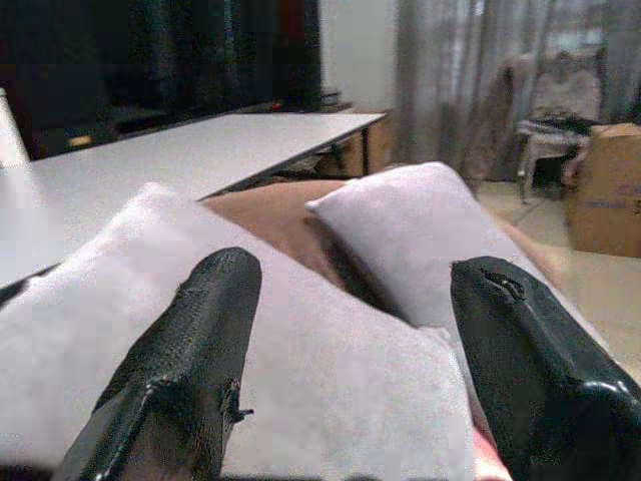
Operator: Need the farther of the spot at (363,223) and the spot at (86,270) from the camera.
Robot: The spot at (363,223)
